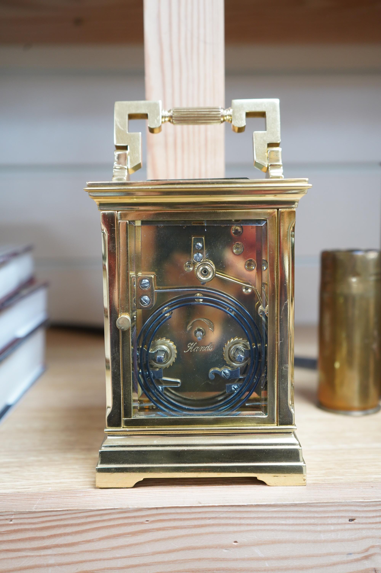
Relative to the camera, the clock's top molding at (198, 194) sits at a depth of 293 mm.
Of the pair the spot at (153, 78) and the clock's stepped base at (200, 458), the one farther out is the spot at (153, 78).
Relative to the spot at (136, 209), the spot at (214, 8) is further back by 79 mm.
